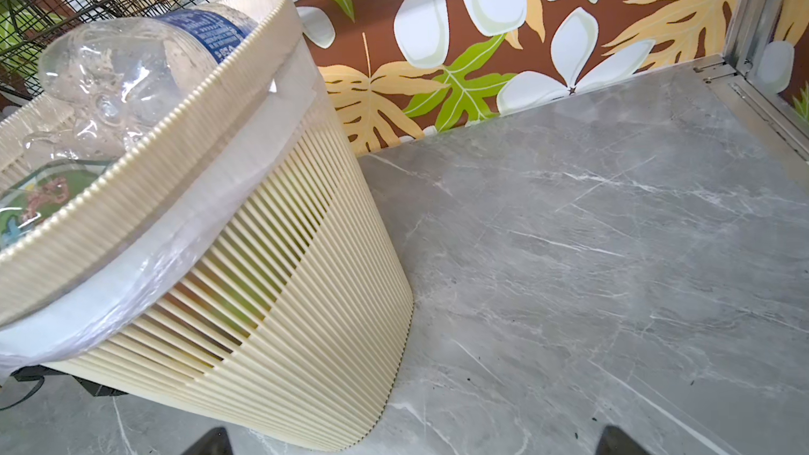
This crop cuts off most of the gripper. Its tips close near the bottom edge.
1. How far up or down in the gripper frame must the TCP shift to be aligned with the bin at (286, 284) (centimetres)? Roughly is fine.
3 cm down
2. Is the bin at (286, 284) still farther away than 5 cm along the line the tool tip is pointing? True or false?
true
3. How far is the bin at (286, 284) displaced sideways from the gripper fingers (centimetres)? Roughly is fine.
7 cm left
